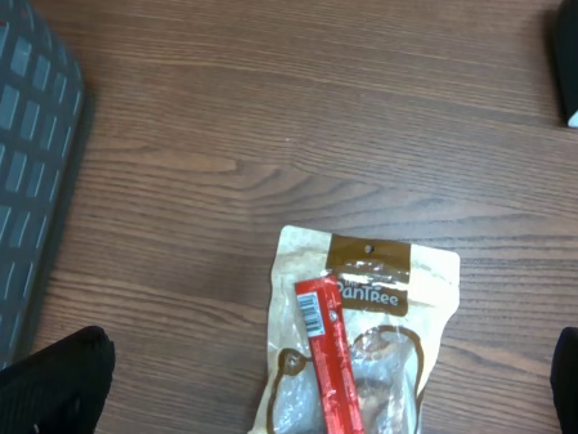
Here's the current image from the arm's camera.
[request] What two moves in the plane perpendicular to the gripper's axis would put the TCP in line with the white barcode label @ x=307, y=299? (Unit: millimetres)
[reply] left: 15mm / down: 139mm
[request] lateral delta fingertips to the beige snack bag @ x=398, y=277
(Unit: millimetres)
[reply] right: 59mm
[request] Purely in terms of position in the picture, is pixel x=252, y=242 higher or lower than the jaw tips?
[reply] higher
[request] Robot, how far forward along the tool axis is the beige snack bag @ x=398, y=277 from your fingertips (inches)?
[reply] 8.4in
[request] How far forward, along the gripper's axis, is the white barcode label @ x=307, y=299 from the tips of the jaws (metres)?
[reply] 0.190m
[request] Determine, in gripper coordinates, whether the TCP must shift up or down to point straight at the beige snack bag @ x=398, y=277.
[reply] down
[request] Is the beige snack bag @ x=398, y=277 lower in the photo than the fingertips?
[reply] no
